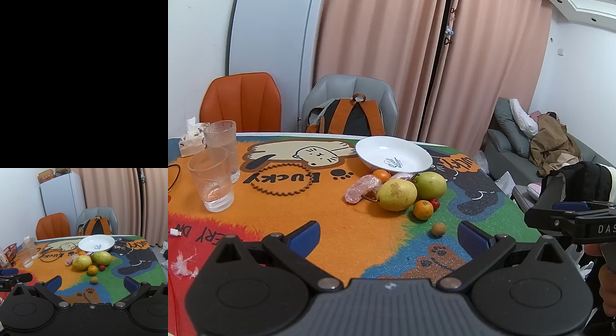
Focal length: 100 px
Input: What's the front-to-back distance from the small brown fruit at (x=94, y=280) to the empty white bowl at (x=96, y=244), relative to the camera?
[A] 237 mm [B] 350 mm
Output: [A] 237 mm
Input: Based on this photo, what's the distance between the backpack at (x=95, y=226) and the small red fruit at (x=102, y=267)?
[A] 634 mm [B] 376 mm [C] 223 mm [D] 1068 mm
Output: [A] 634 mm
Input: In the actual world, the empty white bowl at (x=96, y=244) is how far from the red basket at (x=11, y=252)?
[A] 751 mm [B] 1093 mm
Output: [A] 751 mm
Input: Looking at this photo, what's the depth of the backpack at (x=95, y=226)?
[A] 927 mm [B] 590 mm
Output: [A] 927 mm
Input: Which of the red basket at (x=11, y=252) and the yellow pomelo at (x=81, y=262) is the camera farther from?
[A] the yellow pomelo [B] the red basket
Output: [B] the red basket
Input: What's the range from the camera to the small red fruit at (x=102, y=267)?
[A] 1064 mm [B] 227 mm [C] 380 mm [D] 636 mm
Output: [C] 380 mm
